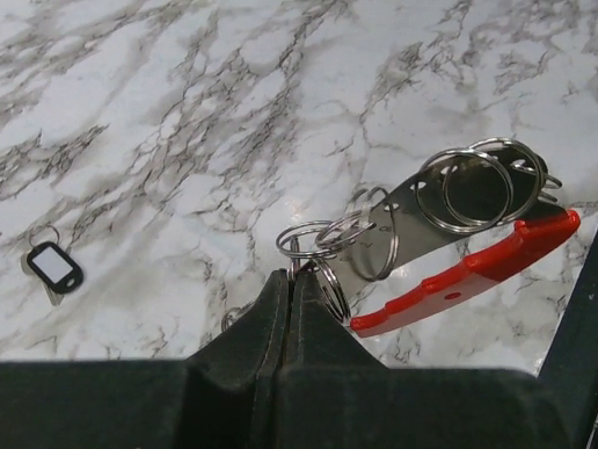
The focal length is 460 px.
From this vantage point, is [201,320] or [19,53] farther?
[19,53]

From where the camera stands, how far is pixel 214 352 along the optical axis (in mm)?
84

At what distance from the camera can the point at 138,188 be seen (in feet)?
1.15

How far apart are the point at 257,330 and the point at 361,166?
0.27 metres

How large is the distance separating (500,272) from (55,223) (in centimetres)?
31.0

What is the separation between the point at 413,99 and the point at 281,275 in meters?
0.30

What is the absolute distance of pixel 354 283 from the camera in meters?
0.14

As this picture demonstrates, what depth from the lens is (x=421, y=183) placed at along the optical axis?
126 millimetres

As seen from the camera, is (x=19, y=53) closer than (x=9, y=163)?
No

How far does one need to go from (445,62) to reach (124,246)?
0.33 meters

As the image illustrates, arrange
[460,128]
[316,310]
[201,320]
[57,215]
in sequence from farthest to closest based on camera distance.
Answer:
[460,128], [57,215], [201,320], [316,310]

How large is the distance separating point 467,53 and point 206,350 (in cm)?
43.5

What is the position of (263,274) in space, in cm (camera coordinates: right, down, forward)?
(-2.3, 3.3, 30.0)

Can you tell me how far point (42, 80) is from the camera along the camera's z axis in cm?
44.0

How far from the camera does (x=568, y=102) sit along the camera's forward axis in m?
0.39

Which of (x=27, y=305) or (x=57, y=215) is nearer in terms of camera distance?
(x=27, y=305)

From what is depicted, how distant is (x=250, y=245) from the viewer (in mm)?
314

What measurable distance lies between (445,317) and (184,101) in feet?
0.95

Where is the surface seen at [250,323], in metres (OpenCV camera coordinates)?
(-0.011, 0.022, 0.101)

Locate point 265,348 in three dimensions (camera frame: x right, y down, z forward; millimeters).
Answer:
(-6, 23, 86)

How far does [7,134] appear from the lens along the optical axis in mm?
396

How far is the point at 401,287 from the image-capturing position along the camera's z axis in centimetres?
28.8

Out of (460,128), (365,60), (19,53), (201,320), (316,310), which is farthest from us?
(19,53)
